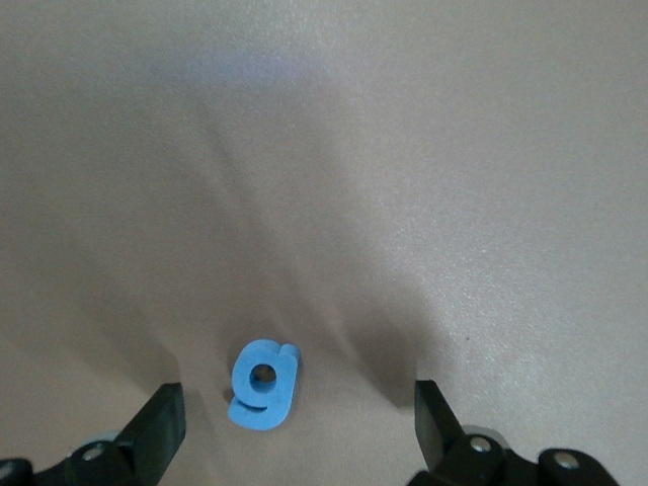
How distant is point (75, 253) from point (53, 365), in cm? about 4.6 centimetres
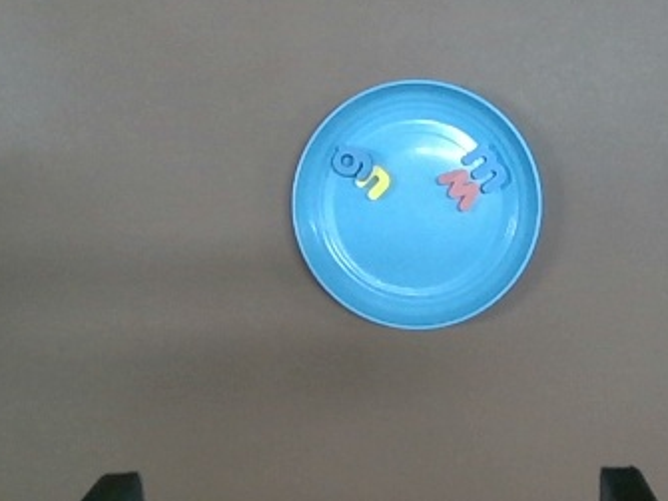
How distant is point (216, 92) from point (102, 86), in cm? about 9.5 centimetres
